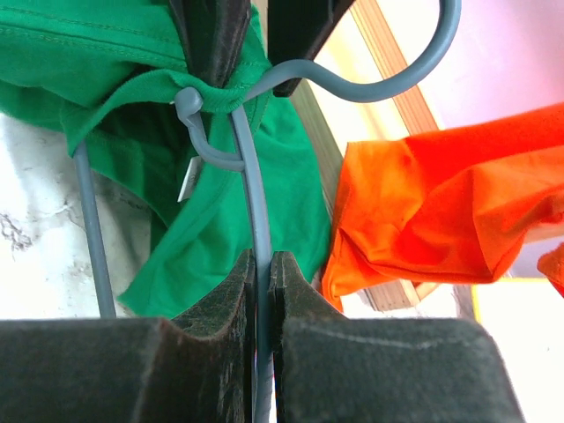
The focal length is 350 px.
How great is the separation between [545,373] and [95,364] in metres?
0.554

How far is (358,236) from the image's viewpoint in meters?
0.338

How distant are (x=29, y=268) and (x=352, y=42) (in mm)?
507

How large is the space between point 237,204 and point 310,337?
267 mm

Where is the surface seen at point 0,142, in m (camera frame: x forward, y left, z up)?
(0.250, 0.207, 0.052)

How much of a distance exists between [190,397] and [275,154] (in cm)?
33.2

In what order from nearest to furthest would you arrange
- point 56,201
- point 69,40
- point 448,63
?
point 69,40 < point 56,201 < point 448,63

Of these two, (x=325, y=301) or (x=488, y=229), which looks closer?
(x=325, y=301)

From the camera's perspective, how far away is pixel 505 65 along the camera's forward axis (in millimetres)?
530

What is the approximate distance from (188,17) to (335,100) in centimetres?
36.6

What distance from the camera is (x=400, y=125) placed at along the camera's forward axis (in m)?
0.533

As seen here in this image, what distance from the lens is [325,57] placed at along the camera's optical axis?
48.4 centimetres

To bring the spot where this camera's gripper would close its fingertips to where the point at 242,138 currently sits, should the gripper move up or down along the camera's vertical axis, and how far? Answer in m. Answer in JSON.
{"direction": "up", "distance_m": 0.047}

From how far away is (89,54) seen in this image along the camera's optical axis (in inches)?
5.42

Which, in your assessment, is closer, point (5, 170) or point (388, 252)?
point (5, 170)

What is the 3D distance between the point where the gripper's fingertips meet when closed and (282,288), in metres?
0.052

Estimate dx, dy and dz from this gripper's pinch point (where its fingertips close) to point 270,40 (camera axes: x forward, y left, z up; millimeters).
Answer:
(5, -1, 95)

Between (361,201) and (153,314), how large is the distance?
0.733 feet

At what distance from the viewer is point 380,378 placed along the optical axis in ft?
0.102

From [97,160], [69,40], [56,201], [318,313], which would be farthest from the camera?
[56,201]

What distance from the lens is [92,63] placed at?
143 mm

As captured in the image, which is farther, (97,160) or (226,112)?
(97,160)

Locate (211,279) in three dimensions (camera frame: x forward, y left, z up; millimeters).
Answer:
(274, 57, -53)

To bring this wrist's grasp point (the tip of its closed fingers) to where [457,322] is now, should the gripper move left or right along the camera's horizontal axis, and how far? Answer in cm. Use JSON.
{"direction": "right", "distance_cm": 2.5}

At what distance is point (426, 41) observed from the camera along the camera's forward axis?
606 mm

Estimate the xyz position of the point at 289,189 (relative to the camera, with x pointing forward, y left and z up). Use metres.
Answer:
(0.364, -0.006, 0.024)

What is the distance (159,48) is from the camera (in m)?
0.135
